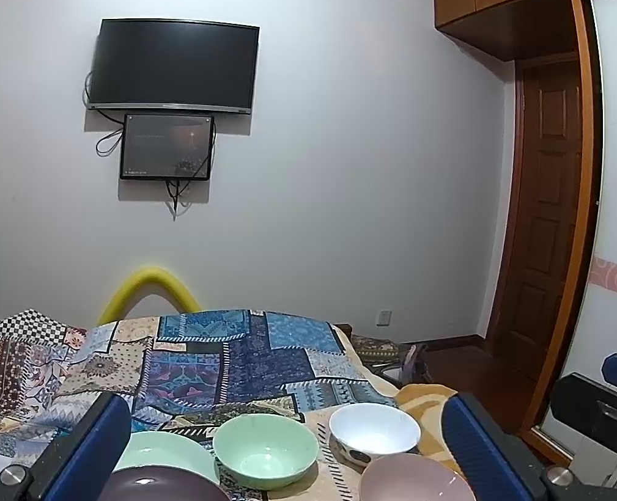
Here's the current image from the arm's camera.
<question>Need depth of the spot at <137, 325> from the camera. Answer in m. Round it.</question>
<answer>About 0.96 metres</answer>
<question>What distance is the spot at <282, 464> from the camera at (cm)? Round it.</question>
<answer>About 48 centimetres</answer>
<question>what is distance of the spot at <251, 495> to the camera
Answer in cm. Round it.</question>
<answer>About 40 centimetres</answer>
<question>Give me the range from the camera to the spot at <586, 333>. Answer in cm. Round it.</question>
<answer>About 114 centimetres</answer>
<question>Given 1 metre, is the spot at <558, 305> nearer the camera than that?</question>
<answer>No</answer>
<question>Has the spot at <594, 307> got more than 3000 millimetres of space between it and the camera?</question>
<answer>No</answer>
